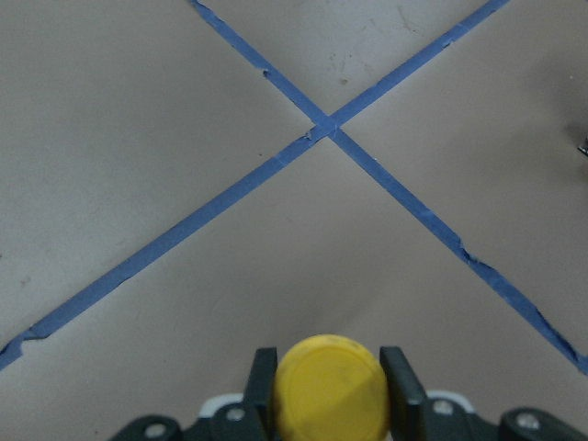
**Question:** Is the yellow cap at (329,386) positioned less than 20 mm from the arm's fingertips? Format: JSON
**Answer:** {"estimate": false}

